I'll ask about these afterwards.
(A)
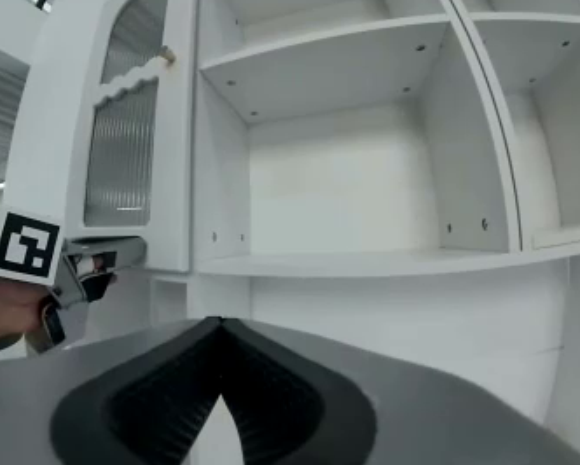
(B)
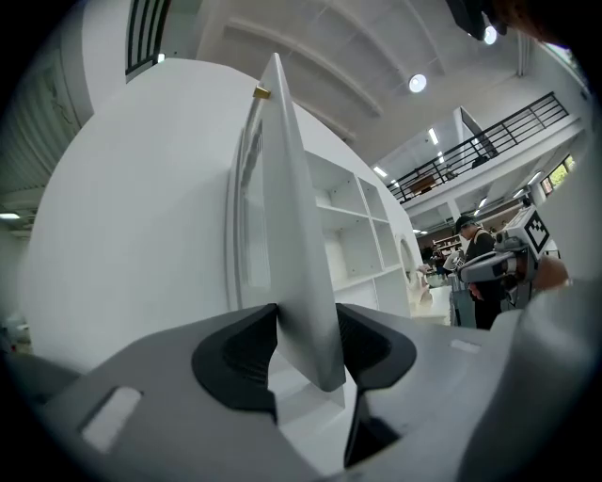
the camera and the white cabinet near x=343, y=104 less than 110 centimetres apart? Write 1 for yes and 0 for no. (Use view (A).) 1
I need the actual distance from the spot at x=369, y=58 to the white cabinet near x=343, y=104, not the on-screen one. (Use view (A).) Roughly 14.4 centimetres.
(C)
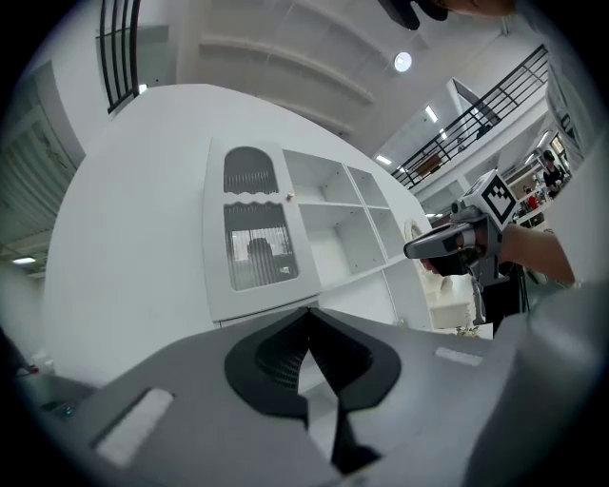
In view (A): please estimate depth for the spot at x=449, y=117 38.2 centimetres from the camera.
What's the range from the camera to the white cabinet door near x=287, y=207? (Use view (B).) That's 10.8 centimetres.
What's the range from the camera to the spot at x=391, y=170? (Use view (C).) Estimated at 466.8 centimetres.
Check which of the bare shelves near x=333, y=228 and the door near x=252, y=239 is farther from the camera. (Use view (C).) Farther: the bare shelves
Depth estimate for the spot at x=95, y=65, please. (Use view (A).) 38.3 centimetres, roughly.
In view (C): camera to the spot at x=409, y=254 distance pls Approximately 19.5 centimetres.
